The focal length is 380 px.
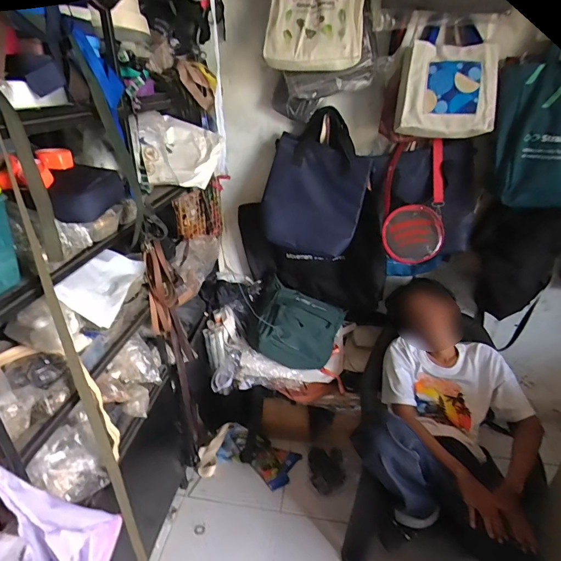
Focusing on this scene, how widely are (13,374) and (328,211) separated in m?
1.007

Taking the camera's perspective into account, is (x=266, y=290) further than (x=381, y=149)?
Yes

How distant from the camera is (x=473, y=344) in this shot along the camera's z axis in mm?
1414

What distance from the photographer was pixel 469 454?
4.221ft

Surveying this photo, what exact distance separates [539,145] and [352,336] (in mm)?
968

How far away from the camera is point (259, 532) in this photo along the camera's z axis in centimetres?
146.5

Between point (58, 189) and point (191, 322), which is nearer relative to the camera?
point (58, 189)

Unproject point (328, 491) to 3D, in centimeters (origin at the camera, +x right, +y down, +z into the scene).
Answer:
(19.2, 84.2, 152.9)

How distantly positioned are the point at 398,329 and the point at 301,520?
83.2cm

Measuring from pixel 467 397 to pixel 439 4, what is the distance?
121.9 centimetres

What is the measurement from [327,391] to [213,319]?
55.9 centimetres

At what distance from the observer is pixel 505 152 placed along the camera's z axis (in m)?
1.117

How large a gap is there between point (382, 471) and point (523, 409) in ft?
2.081

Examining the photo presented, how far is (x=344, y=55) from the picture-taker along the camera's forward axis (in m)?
1.103

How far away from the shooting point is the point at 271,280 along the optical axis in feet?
5.269

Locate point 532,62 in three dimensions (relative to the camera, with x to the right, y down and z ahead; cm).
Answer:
(65.7, -56.8, 99.8)

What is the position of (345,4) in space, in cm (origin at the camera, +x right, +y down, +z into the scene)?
(18.2, -77.4, 107.1)

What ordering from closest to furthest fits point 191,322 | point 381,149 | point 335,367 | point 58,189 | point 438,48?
point 58,189, point 438,48, point 381,149, point 191,322, point 335,367

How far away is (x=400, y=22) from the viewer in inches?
43.16

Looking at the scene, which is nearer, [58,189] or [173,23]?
[58,189]

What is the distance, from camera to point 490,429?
1.751m

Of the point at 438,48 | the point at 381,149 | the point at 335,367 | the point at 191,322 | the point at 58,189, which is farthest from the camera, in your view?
the point at 335,367

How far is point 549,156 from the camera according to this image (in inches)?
41.88
